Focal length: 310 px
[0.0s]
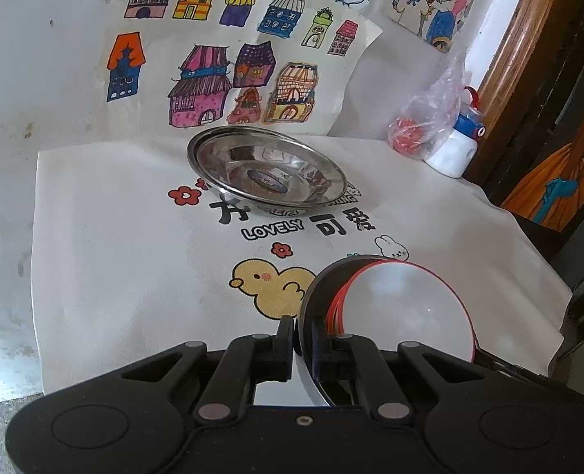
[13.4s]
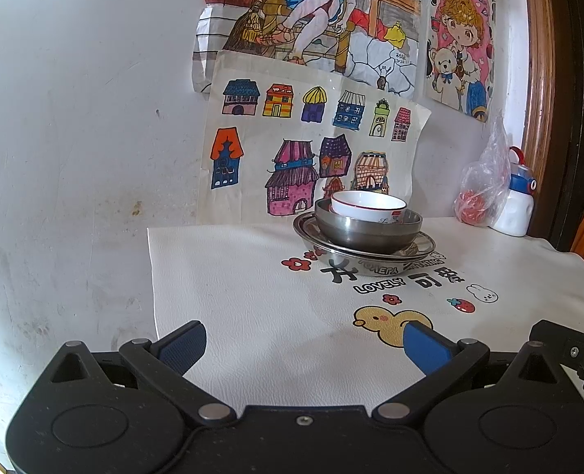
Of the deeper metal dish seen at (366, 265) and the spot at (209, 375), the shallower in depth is the spot at (209, 375).
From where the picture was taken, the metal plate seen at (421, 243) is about 34.9 cm away.
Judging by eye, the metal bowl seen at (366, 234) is 30.3 cm from the camera.
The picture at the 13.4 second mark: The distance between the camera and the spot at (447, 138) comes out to 54.8 cm.
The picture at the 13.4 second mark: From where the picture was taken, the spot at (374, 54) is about 41.5 cm away.
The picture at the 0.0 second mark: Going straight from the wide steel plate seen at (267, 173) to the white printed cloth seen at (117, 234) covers 17.8 cm.
